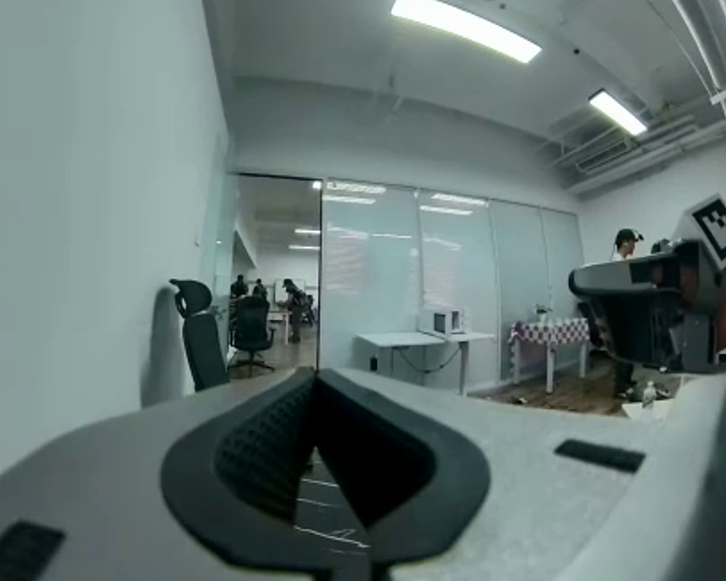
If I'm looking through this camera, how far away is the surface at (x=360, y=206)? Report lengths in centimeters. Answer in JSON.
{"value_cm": 271}
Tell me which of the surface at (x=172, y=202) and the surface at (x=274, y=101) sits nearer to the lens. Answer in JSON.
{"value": "surface at (x=172, y=202)"}
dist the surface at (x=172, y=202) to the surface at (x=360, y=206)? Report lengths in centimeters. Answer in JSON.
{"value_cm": 199}
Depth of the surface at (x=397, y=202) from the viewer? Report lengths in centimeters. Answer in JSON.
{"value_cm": 286}
